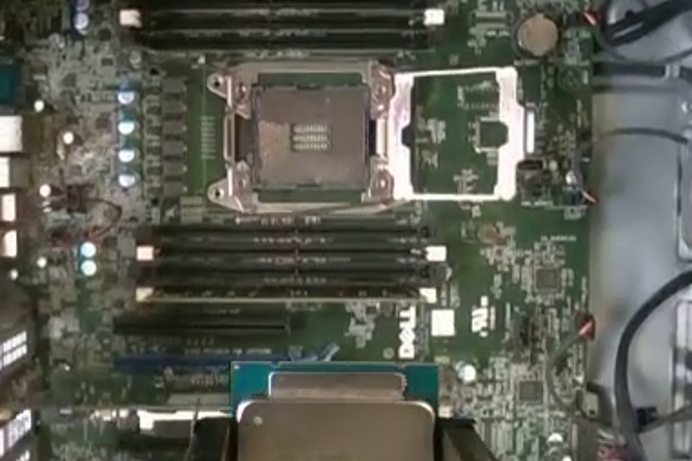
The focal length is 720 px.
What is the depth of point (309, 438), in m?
0.155
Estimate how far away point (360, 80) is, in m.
0.360
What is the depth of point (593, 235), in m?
0.378
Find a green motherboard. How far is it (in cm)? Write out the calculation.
Location: (304, 160)
Opposite edges: (28, 232), (587, 226)
Size in the image = √((587 - 28)² + (232 - 226)²) = 559 px
Real size ≈ 28.4 cm
Depth = focal length × real size / size in the image = 720 × 28.4 / 559 = 36.6 cm
